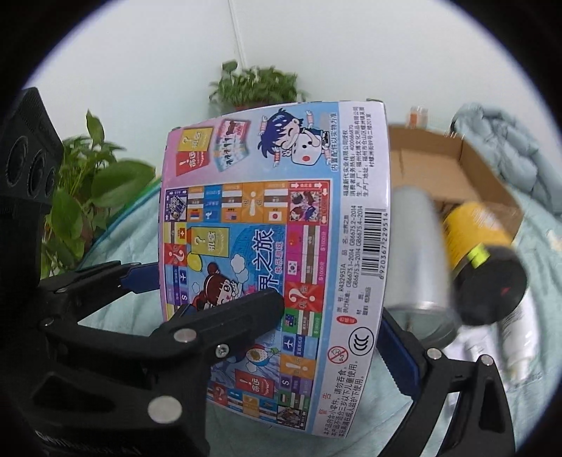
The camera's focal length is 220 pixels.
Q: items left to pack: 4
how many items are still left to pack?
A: 4 items
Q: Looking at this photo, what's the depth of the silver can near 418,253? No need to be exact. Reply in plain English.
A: The silver can near 418,253 sits 0.16 m from the camera.
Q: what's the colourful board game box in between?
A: it's between the two black jaws of the gripper.
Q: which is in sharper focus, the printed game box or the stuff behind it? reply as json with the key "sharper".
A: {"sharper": "printed game box"}
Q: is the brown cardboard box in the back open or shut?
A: the cardboard box looks open at the top.
